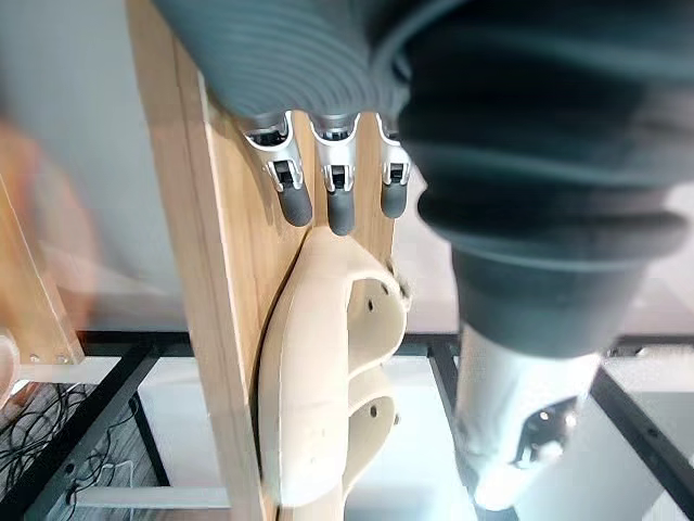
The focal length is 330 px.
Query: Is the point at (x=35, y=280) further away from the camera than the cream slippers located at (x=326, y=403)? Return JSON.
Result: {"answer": true}
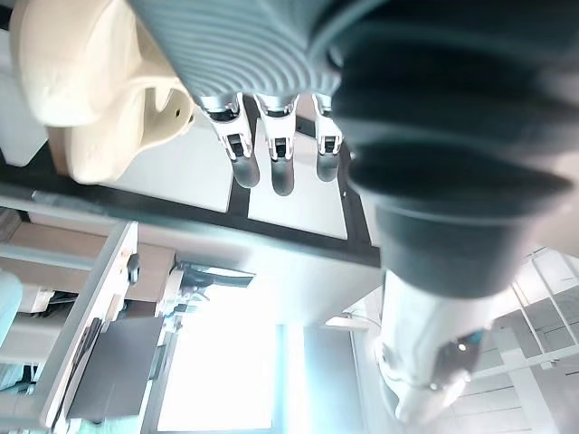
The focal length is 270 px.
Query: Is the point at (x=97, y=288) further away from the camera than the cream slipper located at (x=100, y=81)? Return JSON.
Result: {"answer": true}
